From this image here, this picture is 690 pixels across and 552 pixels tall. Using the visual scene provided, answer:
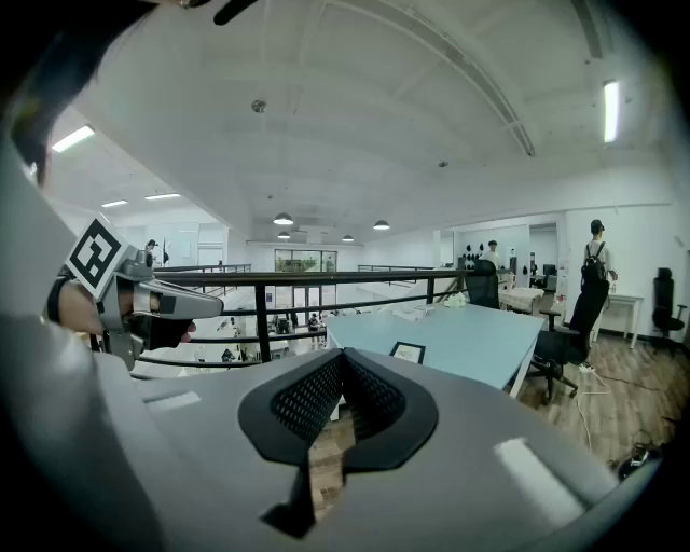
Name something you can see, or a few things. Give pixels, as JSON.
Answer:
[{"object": "office chair", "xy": [566, 334]}]

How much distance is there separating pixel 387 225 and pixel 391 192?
1100 mm

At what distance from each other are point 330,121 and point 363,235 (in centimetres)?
488.0

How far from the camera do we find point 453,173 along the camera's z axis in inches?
132.50

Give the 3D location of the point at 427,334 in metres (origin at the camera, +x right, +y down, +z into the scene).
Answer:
(0.370, 0.298, 0.663)

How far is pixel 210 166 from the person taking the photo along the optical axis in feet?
8.179

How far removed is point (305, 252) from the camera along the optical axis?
22.366ft

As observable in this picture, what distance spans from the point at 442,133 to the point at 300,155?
114.49 inches

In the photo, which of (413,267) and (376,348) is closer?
(376,348)

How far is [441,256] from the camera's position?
16.203ft

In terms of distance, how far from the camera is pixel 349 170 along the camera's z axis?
3717 mm

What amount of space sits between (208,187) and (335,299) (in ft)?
20.439

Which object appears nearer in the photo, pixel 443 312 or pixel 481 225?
pixel 443 312

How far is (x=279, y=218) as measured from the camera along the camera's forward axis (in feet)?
12.415

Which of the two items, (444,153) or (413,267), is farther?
(413,267)

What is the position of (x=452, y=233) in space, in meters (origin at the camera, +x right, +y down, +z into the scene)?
(3.632, -1.229, 4.911)

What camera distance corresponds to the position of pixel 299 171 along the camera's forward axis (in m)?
3.627

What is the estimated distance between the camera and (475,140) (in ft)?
6.943
